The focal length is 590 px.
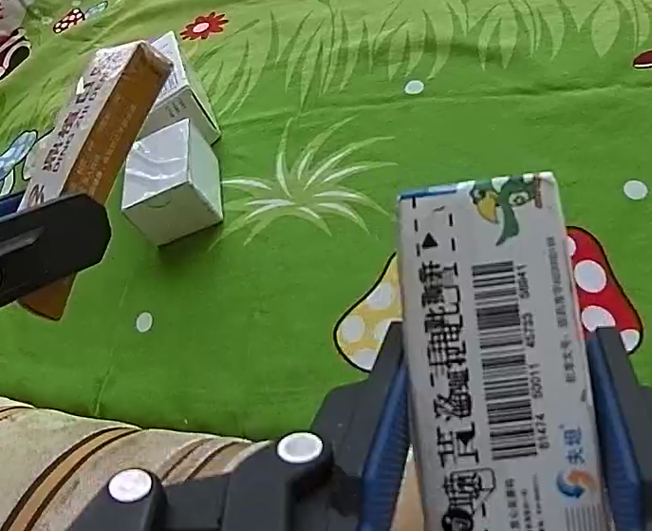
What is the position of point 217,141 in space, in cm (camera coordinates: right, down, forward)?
(-6.1, -6.5, 31.4)

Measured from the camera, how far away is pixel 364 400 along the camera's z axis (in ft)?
0.318

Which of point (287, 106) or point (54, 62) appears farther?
point (54, 62)

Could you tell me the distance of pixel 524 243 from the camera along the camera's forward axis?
0.104 metres

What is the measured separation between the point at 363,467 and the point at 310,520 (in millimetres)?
11

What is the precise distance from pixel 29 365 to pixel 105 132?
0.627 feet

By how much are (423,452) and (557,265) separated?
0.042m

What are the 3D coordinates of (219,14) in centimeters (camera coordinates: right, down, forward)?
(-8.5, -17.3, 39.1)

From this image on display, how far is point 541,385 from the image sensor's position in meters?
0.096

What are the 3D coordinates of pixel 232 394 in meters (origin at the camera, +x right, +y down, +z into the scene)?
(-0.040, 0.052, 0.234)

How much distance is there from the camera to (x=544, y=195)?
105 millimetres

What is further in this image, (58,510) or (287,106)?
(287,106)

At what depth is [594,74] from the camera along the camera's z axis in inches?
9.71

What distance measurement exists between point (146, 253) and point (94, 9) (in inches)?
12.75

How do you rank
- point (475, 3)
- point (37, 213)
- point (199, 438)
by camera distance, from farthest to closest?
point (475, 3) > point (199, 438) > point (37, 213)

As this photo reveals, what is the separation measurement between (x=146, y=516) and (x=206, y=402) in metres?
0.165

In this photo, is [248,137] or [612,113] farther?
[248,137]

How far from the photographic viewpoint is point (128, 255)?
0.295 m

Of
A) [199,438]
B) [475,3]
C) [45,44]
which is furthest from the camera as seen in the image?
[45,44]

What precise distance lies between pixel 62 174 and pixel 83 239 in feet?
0.062

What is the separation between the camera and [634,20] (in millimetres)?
255

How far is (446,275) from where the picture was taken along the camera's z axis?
0.354ft

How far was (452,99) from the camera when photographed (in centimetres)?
27.0
